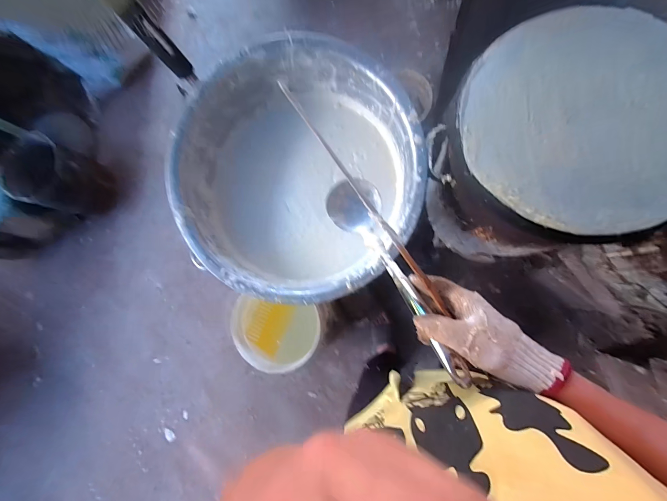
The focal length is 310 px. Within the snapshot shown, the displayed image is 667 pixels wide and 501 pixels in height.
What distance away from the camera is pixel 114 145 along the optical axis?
5.077 ft

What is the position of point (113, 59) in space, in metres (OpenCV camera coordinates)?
(-1.019, -0.884, 1.423)

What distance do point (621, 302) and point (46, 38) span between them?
92.19 inches

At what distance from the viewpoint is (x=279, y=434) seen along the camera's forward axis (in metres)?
1.366

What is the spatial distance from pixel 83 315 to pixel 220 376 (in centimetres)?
75.6

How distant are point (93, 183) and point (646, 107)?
5.904ft

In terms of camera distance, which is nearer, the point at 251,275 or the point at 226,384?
the point at 251,275

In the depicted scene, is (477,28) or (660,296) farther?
(477,28)

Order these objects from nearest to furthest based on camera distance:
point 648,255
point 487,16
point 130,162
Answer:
point 648,255 → point 487,16 → point 130,162

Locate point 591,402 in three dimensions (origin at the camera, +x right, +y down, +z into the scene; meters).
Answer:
(0.233, 0.137, 0.278)

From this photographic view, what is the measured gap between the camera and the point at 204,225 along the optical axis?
708 mm

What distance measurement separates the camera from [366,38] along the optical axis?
1444mm

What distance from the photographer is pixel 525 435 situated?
23.4cm

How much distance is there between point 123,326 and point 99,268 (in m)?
0.312

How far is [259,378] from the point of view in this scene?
4.415ft

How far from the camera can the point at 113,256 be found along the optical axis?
1.475 meters

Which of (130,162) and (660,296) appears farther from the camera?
(130,162)

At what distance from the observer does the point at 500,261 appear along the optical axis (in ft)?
3.935

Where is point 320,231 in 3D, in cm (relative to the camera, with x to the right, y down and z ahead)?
(-3.2, -4.7, 74.6)

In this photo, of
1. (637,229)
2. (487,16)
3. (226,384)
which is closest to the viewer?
(637,229)

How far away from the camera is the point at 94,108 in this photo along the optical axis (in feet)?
5.102

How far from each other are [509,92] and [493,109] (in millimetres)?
34

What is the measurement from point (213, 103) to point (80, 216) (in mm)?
1263
